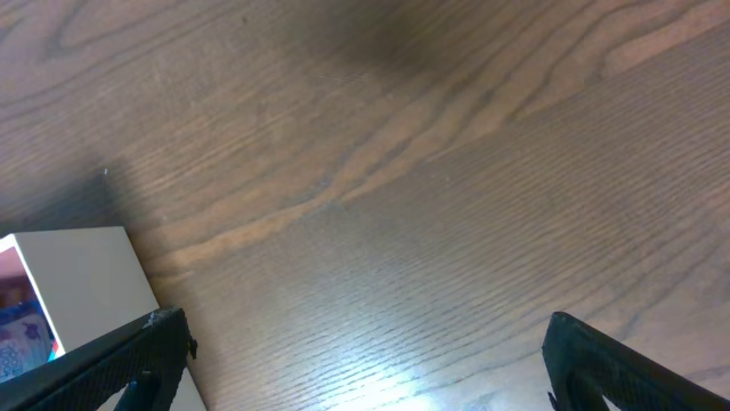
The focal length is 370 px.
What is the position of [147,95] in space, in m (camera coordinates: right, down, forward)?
(-0.189, -0.096, 0.325)

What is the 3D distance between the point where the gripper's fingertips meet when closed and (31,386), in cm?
6.4

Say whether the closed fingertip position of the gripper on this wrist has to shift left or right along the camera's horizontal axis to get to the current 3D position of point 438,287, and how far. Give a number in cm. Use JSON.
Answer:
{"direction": "right", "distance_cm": 6.0}

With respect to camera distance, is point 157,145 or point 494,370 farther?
point 157,145

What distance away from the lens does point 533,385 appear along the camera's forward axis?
0.915 feet

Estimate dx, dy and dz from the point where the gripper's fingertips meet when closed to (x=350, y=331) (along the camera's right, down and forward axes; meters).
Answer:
(-0.009, 0.068, 0.203)

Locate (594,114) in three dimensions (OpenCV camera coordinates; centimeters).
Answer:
(17.5, -6.7, 27.6)

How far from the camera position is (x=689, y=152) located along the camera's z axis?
0.27m

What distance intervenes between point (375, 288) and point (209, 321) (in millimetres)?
146

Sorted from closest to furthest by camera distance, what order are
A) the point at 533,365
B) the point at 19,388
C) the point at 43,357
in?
the point at 19,388 < the point at 533,365 < the point at 43,357

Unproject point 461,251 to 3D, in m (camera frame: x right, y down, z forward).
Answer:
(0.077, 0.037, 0.287)

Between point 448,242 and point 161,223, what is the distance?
0.24 m

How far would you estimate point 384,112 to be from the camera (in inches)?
11.68

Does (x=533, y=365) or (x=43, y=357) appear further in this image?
(x=43, y=357)

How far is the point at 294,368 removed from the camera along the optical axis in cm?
30.4

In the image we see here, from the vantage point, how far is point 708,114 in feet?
0.87

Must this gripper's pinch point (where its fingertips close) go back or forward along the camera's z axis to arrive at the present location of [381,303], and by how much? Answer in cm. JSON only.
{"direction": "forward", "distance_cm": 20.0}

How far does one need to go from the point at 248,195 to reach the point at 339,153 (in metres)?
0.09

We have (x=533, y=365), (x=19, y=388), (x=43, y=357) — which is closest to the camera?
(x=19, y=388)

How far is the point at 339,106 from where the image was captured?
0.990 feet

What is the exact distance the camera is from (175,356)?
0.09 metres

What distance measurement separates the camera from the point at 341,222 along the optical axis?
300 mm

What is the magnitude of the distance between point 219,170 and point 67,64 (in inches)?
7.11

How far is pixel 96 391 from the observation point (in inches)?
2.59

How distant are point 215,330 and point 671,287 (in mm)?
357

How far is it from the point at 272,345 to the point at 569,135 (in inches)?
11.35

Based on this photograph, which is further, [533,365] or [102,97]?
[102,97]
